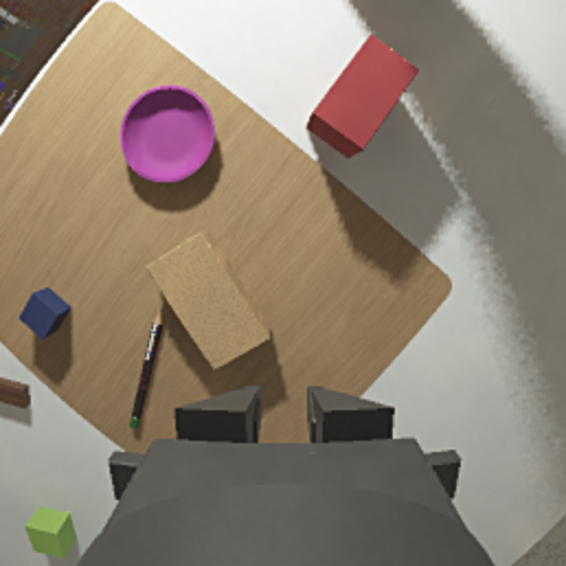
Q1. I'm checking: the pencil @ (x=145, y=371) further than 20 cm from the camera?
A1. Yes

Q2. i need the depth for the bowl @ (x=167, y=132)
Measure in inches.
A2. 14.2 in

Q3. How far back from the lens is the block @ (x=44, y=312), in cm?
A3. 36.1 cm

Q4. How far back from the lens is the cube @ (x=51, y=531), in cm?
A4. 40.1 cm

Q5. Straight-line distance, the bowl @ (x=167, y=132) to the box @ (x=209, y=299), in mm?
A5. 148 mm

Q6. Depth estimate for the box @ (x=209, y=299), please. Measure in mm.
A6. 353 mm

